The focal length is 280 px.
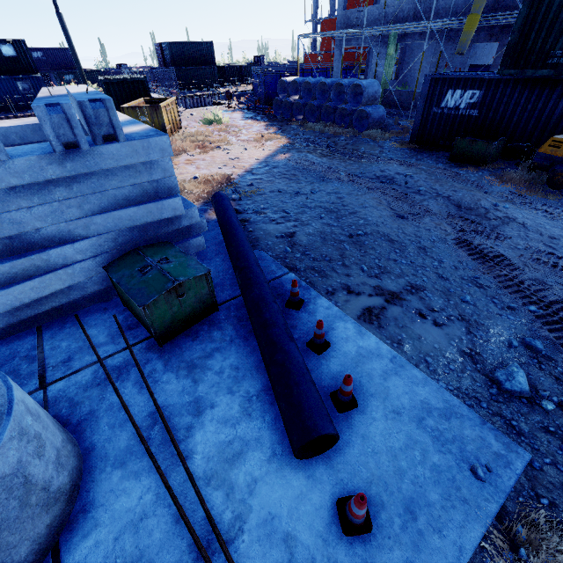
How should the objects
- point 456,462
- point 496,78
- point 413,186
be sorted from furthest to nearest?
1. point 496,78
2. point 413,186
3. point 456,462

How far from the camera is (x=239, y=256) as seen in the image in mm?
5078

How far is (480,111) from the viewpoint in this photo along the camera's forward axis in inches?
404

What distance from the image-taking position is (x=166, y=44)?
34.9 meters

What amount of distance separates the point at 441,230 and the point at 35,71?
40.9m

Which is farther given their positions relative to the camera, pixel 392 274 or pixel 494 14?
pixel 494 14

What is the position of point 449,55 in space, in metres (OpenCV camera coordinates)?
(8.65, -11.59, 14.46)

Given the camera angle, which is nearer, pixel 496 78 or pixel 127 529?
pixel 127 529

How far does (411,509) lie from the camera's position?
8.40ft

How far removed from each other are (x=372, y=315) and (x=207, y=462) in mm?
3042

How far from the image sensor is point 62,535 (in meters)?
2.49

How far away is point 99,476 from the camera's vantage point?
9.30ft

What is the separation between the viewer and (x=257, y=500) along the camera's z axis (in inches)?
104

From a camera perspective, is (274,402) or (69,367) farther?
(69,367)

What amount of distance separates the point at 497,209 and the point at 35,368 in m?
9.91

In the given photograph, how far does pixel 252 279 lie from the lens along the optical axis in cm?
452

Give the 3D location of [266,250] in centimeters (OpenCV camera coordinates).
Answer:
(-31, -68, 609)

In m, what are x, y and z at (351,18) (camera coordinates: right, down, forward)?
(4.43, -16.62, 17.81)

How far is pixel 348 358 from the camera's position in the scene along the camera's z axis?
12.7ft

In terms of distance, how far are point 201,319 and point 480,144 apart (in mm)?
10929

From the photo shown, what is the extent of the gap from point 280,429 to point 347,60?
53.9 m

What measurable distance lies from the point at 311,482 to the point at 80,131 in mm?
4817

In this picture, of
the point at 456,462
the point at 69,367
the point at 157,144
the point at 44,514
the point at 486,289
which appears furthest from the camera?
the point at 486,289
